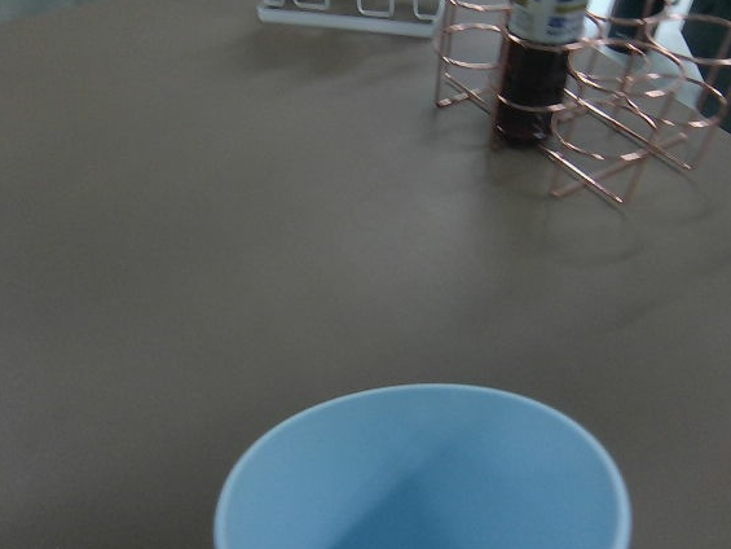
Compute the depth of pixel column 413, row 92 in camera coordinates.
About 57.2 centimeters from the camera.
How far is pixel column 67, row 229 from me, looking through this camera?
Estimated at 44.4 centimeters.
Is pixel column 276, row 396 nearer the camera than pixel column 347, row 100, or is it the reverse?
It looks like pixel column 276, row 396 is nearer.
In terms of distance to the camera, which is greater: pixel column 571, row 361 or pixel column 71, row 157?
That would be pixel column 71, row 157.
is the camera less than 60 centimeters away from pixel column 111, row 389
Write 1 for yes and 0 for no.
1
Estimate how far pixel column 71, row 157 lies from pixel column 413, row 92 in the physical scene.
About 30.6 centimeters apart.
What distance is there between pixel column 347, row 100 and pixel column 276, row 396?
Approximately 32.4 centimeters.
